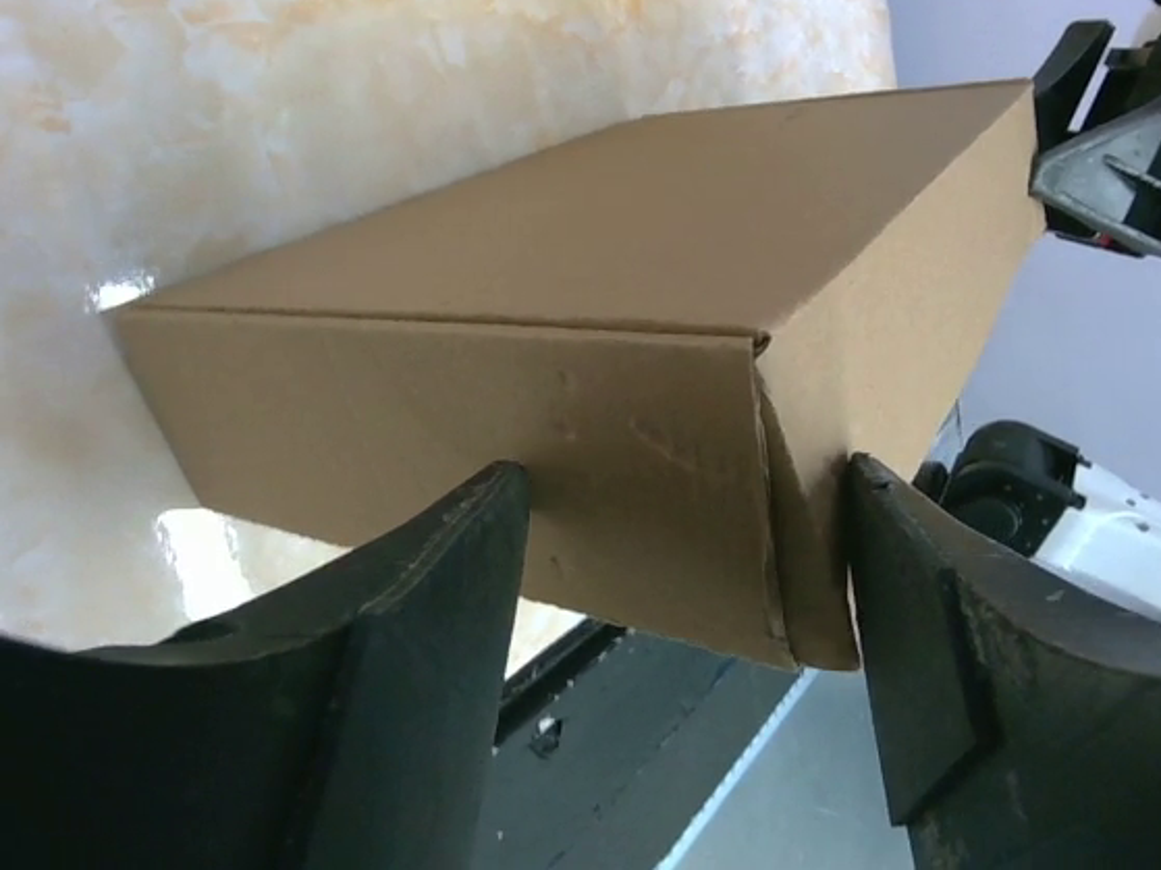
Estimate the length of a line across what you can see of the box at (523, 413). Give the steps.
Actual size ≈ 21.2 cm
Edges: (174, 449), (969, 369)
Size in the image = √((969 − 174)² + (449 − 369)²) = 799 px
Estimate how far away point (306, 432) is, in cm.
17.7
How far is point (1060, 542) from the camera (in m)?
0.512
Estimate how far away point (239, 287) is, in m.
0.198
